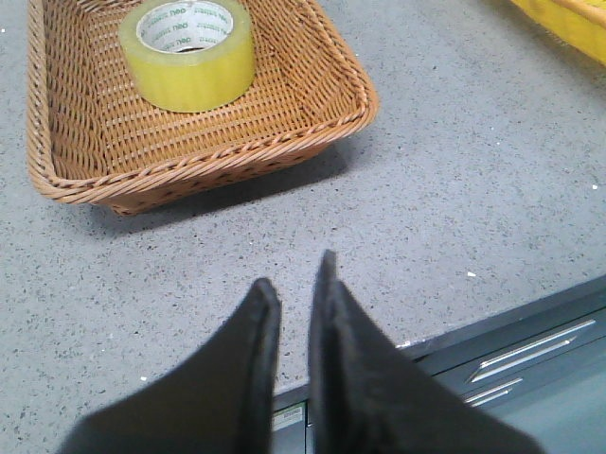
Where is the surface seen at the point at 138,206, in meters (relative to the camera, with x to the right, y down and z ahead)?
(-0.121, 0.001, 0.341)

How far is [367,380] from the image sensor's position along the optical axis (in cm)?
7.0

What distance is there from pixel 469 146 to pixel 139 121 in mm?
284

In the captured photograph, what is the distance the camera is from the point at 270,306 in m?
0.098

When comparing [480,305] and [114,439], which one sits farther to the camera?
[480,305]

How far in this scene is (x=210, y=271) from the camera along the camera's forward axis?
1.075ft

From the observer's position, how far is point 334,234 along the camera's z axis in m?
0.345

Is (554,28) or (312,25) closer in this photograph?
(312,25)

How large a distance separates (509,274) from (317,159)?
0.170 meters

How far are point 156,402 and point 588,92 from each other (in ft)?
1.585

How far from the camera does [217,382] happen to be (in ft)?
0.225

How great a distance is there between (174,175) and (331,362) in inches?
9.16

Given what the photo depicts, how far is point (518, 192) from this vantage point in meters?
0.366

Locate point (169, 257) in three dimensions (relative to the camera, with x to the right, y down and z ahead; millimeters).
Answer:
(-97, 37, 334)

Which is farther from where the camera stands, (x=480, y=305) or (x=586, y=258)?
(x=586, y=258)

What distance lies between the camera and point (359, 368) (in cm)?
7.3

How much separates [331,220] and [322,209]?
13mm

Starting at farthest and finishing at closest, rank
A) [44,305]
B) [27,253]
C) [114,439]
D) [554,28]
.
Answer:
[554,28]
[27,253]
[44,305]
[114,439]

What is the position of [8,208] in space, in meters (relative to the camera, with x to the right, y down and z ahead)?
(-0.227, 0.002, 0.361)

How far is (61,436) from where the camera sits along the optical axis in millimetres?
266

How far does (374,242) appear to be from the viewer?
1.117ft

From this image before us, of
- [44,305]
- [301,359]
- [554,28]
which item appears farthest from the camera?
[554,28]

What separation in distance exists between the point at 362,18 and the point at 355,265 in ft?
1.011
